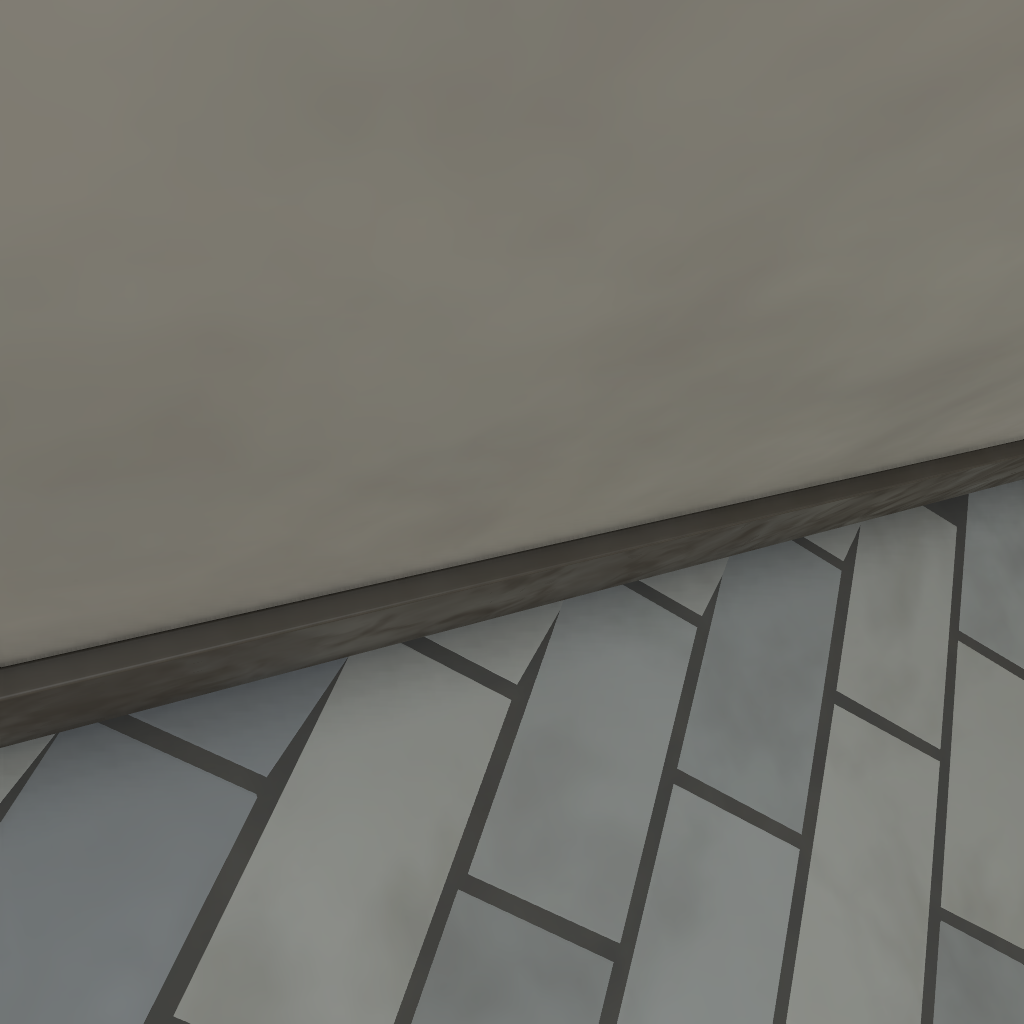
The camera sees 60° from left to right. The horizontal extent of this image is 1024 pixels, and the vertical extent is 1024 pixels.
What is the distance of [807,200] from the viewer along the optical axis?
0.19 metres

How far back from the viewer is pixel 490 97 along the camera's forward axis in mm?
130

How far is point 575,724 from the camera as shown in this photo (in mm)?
491

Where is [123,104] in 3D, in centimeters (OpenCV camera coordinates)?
(-4.9, -5.1, 11.0)

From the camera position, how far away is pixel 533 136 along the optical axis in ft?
0.47

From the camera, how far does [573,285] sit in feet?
0.63

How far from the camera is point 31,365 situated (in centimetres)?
15.3

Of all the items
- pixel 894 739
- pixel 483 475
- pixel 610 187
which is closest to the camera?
pixel 610 187

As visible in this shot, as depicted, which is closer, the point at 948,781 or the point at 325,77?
the point at 325,77

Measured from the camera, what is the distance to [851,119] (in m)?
0.17

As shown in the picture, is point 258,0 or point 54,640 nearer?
point 258,0

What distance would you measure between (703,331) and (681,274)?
0.128 feet

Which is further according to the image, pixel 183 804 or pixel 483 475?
pixel 183 804

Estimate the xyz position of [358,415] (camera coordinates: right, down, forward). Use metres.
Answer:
(-0.038, -0.024, 0.217)

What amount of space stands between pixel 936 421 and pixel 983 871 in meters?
0.31

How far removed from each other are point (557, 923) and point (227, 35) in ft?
1.42

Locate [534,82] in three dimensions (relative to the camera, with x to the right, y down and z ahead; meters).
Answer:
(0.003, -0.064, 0.130)

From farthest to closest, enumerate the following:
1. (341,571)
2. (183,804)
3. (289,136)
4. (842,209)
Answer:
(183,804), (341,571), (842,209), (289,136)

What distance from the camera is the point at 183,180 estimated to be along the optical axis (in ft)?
0.41

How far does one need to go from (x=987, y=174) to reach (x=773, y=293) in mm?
55

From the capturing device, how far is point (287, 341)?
174mm

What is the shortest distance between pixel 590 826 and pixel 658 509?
177mm

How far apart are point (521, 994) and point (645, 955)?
73 millimetres
